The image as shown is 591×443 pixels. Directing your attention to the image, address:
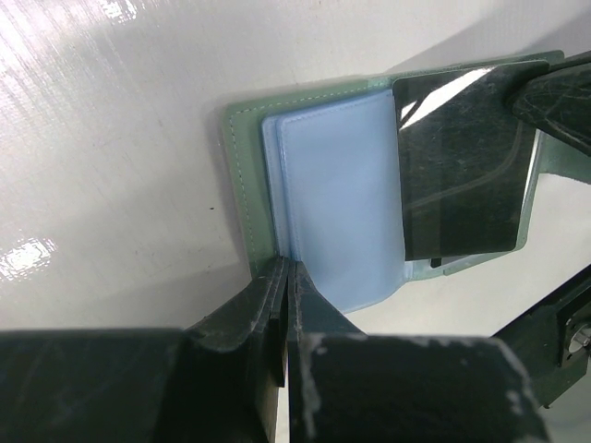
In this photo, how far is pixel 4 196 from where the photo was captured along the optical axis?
102mm

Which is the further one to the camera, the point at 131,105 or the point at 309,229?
the point at 309,229

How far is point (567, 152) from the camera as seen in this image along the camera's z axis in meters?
0.174

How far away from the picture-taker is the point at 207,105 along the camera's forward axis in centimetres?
11.6

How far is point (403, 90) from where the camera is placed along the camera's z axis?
0.446 ft

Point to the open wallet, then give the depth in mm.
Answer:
(332, 204), 141 mm

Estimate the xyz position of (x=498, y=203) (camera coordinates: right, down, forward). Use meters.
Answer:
(0.090, -0.010, 0.162)

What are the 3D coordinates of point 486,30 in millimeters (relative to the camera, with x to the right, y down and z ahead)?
(79, -82, 151)

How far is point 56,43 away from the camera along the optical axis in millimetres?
94

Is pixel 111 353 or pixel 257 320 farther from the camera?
pixel 257 320

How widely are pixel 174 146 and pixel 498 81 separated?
0.123m

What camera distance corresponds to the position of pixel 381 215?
6.04 inches

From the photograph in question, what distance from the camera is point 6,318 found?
11.5 cm

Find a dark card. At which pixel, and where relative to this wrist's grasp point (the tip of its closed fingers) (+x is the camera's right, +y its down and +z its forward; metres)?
(462, 166), offset (0.074, -0.041, 0.003)

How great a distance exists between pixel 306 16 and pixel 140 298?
0.114 meters

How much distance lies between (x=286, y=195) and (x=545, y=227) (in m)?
0.189

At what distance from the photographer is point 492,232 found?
168 millimetres

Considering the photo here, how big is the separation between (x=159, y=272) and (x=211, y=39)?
0.081m

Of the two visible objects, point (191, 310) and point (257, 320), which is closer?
point (257, 320)
